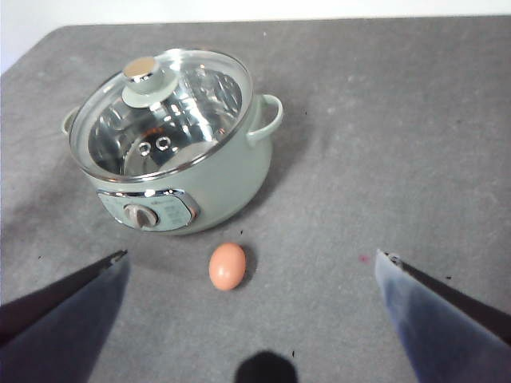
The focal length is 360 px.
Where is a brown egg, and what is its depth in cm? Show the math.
Position in the image: (227, 262)
Endpoints: (227, 242), (227, 290)
Size in the image = 290 - 242 = 48 px
True size ≈ 5.5 cm
Depth = focal length · true size / size in the image = 360 · 5.5 / 48 = 41.2 cm
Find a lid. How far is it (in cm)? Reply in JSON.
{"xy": [165, 112], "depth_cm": 51.0}
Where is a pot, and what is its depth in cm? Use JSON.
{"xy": [171, 143], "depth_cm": 53.6}
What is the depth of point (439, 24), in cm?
65.2
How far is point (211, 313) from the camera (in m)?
0.420
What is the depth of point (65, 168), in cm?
62.3
